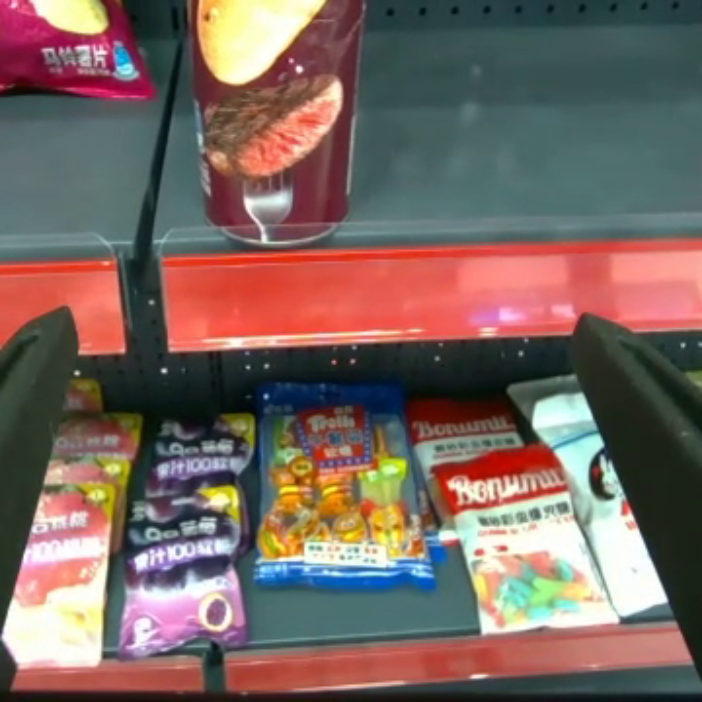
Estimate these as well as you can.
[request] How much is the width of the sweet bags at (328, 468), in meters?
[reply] Maybe 0.154 meters.
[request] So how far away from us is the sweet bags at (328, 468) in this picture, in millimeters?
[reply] Maybe 639 millimeters.
